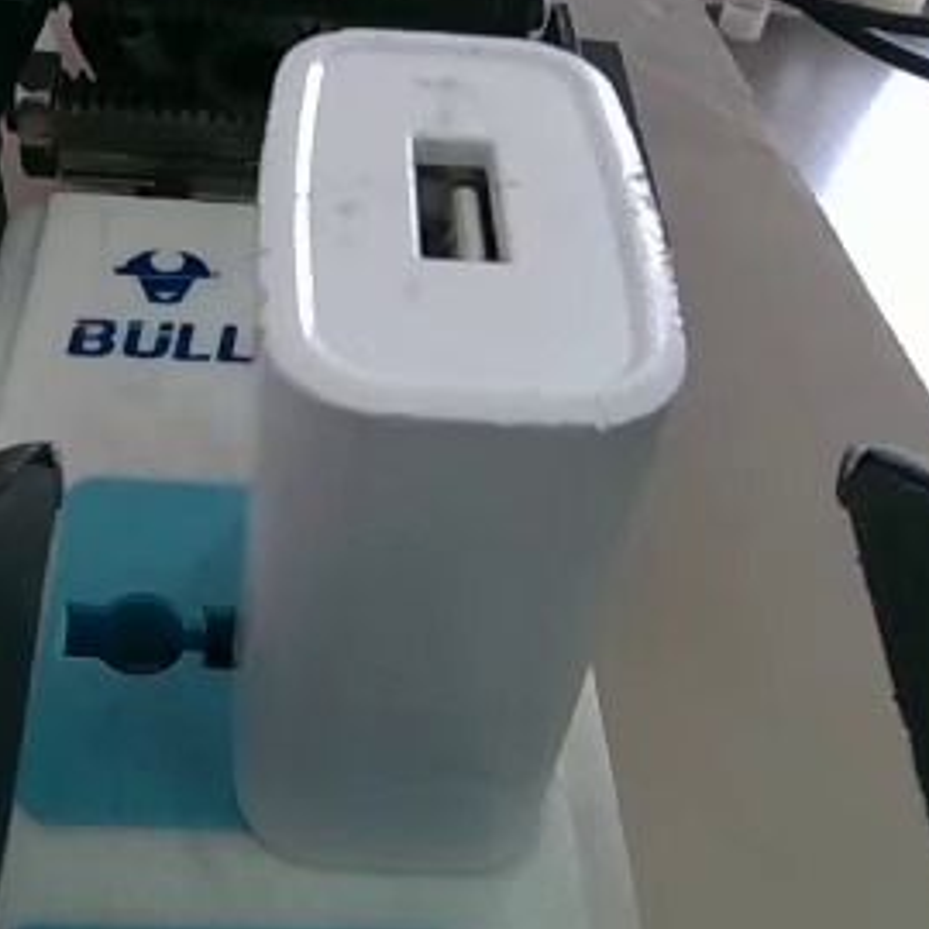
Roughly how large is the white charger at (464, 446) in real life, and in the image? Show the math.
Actual size ≈ 6.1 cm
Opposite edges: (447, 868), (481, 39)
Size in the image = √((481 − 447)² + (868 − 39)²) = 830 px
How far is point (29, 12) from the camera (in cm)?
17.0
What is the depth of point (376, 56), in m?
0.098
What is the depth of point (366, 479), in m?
0.075
